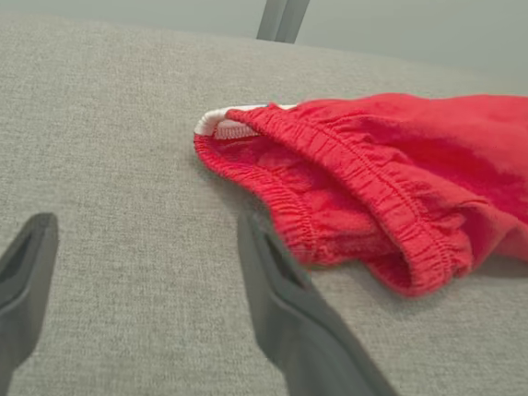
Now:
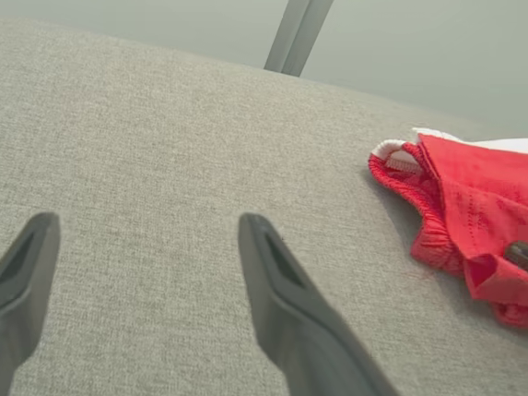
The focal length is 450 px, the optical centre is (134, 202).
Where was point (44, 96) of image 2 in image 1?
[23, 105]
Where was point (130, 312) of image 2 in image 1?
[146, 368]
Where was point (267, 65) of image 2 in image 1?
[261, 31]
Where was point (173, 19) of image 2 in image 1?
out of view
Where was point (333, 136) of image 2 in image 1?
hidden
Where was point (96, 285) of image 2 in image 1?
[103, 339]
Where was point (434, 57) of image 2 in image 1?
[437, 4]
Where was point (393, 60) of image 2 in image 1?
[393, 11]
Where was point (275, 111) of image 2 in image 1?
[282, 91]
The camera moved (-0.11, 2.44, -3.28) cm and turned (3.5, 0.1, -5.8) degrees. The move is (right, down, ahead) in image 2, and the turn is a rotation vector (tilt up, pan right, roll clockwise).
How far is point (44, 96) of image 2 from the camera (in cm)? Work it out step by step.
Same point in image 1: (23, 105)
Lens distortion: small
Without the rotation = (23, 105) rotated by (-3.5, -0.1, 5.8) degrees = (32, 123)
Parallax in y = 123 - 96 = 27 px
Pixels from centre = 123 - 202 = -79 px
Depth = (focal length * move down - pixels from centre * move ahead) / parallax = (450 * 2.44 - (-79) * (-3.28)) / 27 = (1098 - 259.12) / 27 = 838.88 / 27 = 31.1 cm
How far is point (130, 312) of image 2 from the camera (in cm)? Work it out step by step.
Same point in image 1: (146, 368)
Lens distortion: small
Without the rotation = (146, 368) rotated by (-3.5, -0.1, 5.8) degrees = (127, 400)
Parallax in y = 400 - 312 = 88 px
Pixels from centre = 400 - 202 = 198 px
Depth = (focal length * move down - pixels from centre * move ahead) / parallax = (450 * 2.44 - 198 * (-3.28)) / 88 = (1098 - (-649.44)) / 88 = 1747.44 / 88 = 19.9 cm
